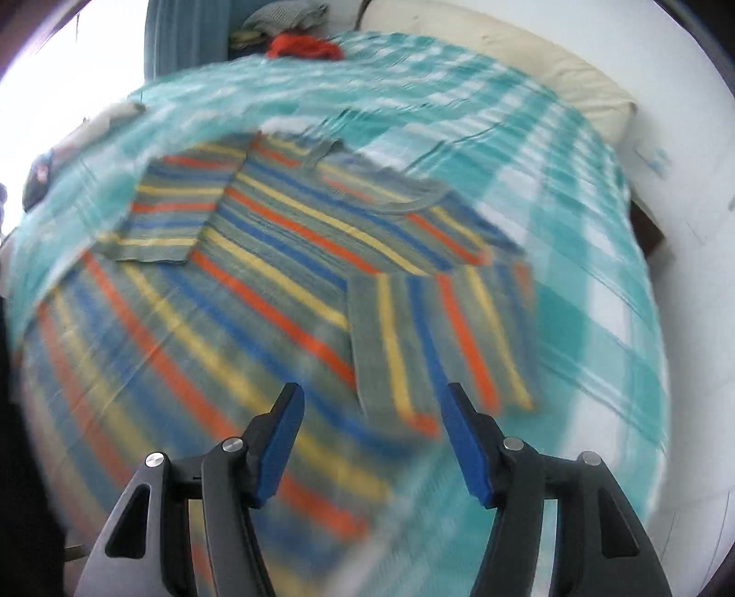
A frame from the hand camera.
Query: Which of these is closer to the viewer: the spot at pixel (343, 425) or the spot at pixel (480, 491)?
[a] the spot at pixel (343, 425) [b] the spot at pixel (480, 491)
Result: [b] the spot at pixel (480, 491)
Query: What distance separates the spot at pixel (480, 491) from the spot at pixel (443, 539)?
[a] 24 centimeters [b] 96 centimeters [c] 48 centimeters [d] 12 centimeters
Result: [d] 12 centimeters
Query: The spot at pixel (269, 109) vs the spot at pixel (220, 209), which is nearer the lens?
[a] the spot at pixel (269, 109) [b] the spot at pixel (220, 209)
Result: [b] the spot at pixel (220, 209)
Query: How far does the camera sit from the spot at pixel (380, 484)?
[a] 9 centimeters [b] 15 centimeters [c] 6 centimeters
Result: [b] 15 centimeters
